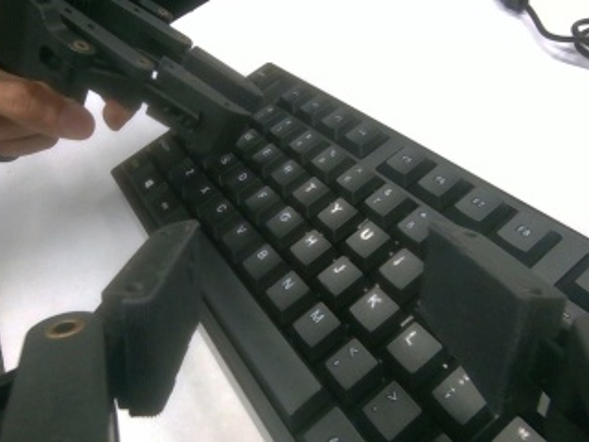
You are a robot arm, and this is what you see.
Input: Depth of pixel [451, 299] from the viewer in centimetres? No need to be exact. Answer in a sentence.
Output: As far as I can tell, pixel [451, 299] is 9 centimetres from the camera.
Input: Depth of pixel [102, 214] from the viewer in centimetres? No need to be exact. Answer in a sentence.
Output: As far as I can tell, pixel [102, 214] is 24 centimetres from the camera.
Input: Depth of pixel [247, 201] from the viewer in centimetres? No need to be exact. Answer in a sentence.
Output: As far as I can tell, pixel [247, 201] is 19 centimetres from the camera.
Input: Depth of pixel [486, 54] from the viewer in centimetres? No need to be exact. Answer in a sentence.
Output: As far as I can tell, pixel [486, 54] is 25 centimetres from the camera.
Input: Depth of pixel [243, 83] from the viewer in centimetres? No need to be exact. Answer in a sentence.
Output: As far as I can tell, pixel [243, 83] is 19 centimetres from the camera.
